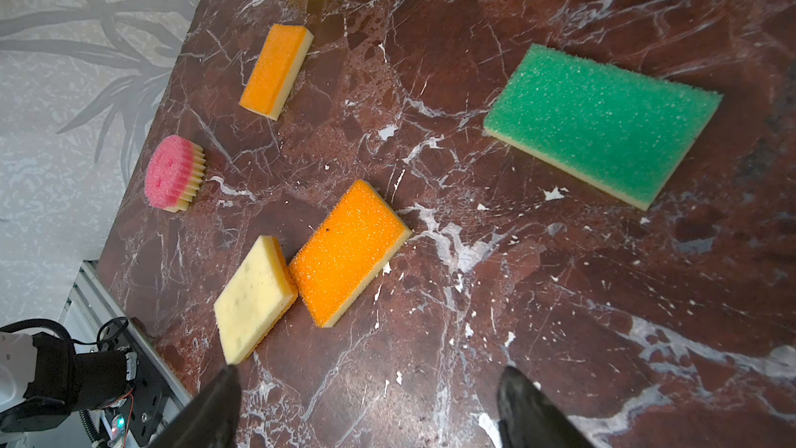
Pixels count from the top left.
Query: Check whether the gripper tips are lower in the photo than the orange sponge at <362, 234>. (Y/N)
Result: Y.
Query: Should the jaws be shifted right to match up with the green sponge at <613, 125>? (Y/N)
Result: Y.
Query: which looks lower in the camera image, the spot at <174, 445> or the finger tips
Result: The spot at <174, 445>.
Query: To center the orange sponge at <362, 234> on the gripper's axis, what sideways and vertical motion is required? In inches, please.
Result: Left: 0.2 in, down: 2.8 in.
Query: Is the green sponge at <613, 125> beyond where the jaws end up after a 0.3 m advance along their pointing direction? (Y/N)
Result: N.
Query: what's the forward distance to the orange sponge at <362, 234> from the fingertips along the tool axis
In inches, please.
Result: About 7.2 in.
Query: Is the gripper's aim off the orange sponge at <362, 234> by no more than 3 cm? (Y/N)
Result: N.
